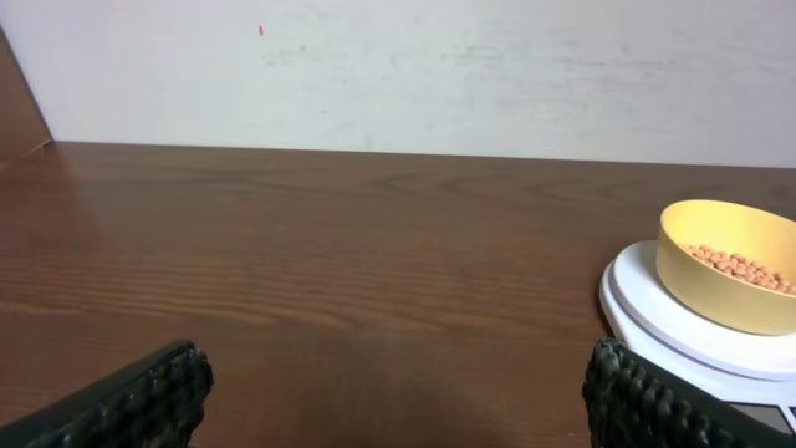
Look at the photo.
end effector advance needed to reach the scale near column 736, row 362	12.2 cm.
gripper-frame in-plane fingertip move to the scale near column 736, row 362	Right: 21.7 cm and down: 12.0 cm.
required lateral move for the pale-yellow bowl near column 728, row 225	Right.
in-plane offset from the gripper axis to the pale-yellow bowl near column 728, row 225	Right: 26.9 cm and down: 7.3 cm.
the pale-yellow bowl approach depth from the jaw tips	22.4 cm.
